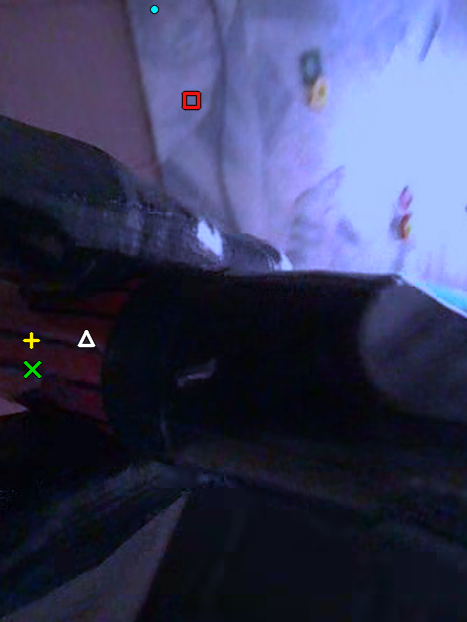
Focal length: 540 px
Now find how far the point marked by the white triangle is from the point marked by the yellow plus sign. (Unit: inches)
0.4
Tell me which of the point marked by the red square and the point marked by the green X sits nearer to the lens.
point marked by the green X
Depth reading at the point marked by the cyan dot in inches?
37.0
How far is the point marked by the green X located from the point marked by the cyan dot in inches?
40.3
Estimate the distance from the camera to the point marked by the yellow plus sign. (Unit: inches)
2.9
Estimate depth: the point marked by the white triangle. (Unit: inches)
2.6
